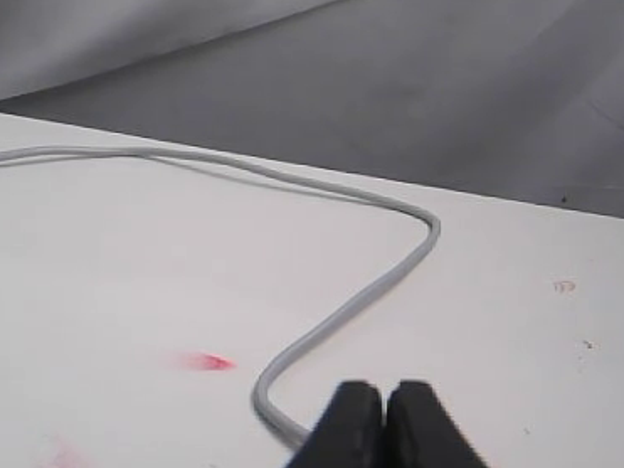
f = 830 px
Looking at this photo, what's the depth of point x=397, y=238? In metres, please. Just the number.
0.577
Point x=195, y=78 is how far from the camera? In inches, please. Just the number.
37.2
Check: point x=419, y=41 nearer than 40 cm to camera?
No.
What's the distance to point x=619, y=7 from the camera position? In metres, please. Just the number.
0.811
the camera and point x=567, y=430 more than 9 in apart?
Yes.
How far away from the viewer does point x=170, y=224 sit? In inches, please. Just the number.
22.6
